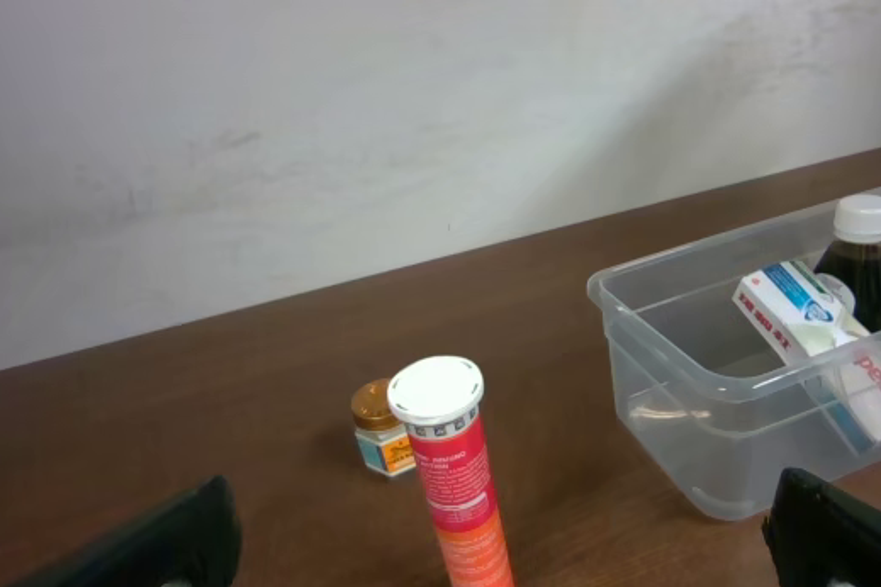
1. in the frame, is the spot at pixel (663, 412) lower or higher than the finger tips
higher
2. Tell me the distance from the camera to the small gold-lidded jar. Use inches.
around 13.1 inches
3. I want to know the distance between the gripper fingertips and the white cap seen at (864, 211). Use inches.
around 12.8 inches
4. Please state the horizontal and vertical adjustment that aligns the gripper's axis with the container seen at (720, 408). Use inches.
right 3.7 inches / down 3.0 inches
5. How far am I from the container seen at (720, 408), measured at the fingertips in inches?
around 6.9 inches
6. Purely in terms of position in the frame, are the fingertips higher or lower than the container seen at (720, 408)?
lower
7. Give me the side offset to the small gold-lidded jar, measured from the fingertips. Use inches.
left 3.0 inches
